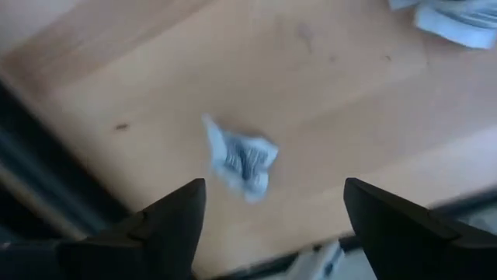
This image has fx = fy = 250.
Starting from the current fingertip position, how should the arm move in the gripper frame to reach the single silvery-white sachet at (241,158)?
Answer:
left: 15 mm; up: 4 mm; forward: 20 mm
